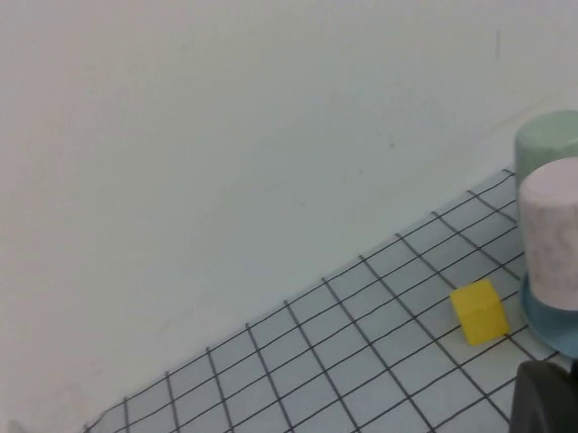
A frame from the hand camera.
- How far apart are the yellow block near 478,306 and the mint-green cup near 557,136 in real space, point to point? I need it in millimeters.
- 162 mm
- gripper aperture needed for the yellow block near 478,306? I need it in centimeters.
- 3.9 cm
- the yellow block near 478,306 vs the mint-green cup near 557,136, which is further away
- the yellow block
